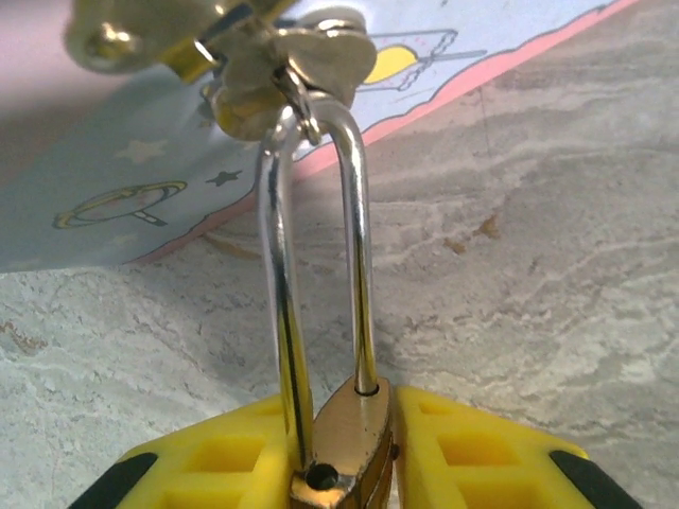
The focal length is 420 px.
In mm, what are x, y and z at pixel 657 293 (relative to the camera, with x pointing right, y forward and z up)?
(61, 78, -7)

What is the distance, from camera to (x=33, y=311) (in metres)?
0.141

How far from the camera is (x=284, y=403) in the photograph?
0.064m

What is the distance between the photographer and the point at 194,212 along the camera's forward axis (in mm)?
96

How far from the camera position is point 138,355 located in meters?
0.124

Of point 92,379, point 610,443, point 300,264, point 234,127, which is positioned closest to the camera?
point 234,127

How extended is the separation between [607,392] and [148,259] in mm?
117

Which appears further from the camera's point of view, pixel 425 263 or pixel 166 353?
pixel 166 353

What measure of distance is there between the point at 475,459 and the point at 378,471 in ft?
0.055

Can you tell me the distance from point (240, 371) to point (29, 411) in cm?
9.0

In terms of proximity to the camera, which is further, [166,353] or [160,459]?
[166,353]

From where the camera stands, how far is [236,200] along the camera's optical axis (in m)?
0.098

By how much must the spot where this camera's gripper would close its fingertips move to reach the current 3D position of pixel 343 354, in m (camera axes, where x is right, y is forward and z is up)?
(-0.001, 0.008, 0.010)

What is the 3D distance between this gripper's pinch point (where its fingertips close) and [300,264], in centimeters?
3.6

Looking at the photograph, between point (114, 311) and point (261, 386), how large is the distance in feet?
0.180

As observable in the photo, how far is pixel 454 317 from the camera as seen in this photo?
9.1 cm

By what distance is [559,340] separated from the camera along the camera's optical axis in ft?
0.276

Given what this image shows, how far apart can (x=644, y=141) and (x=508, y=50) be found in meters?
0.031

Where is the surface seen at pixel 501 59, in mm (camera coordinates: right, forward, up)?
(32, 81, 38)

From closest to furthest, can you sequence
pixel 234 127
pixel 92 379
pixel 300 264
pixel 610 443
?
pixel 234 127 < pixel 610 443 < pixel 300 264 < pixel 92 379

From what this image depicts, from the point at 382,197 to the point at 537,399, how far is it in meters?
0.054

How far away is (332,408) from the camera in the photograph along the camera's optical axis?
0.077 metres

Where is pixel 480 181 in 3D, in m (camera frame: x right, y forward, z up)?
(0.031, 0.089, 0.016)

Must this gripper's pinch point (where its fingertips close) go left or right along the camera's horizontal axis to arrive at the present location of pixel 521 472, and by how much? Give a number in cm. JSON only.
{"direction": "right", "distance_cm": 2.4}

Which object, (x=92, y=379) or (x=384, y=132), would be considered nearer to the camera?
(x=384, y=132)

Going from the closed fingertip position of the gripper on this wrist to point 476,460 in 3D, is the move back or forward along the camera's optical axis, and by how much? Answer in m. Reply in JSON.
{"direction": "back", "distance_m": 0.022}

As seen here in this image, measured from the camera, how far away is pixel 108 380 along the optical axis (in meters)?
0.129
